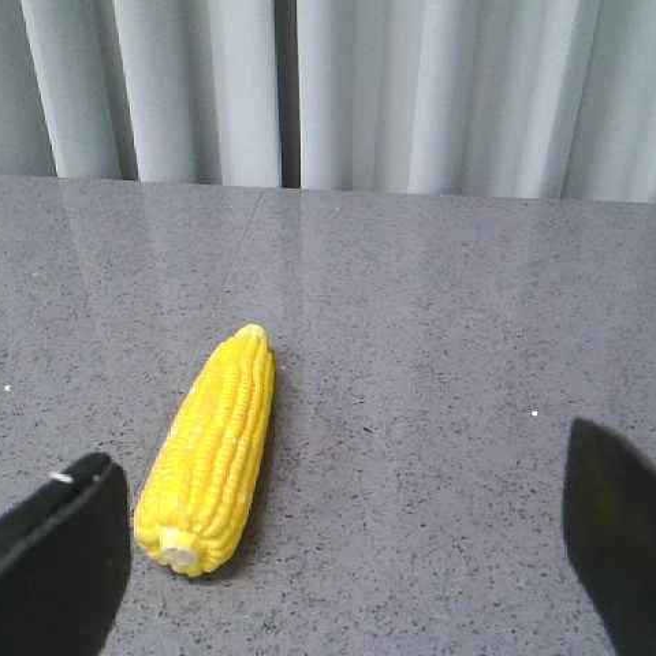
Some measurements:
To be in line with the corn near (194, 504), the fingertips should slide 2.7 in to the left.
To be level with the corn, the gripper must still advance 6.1 in.
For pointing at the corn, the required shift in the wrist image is down.
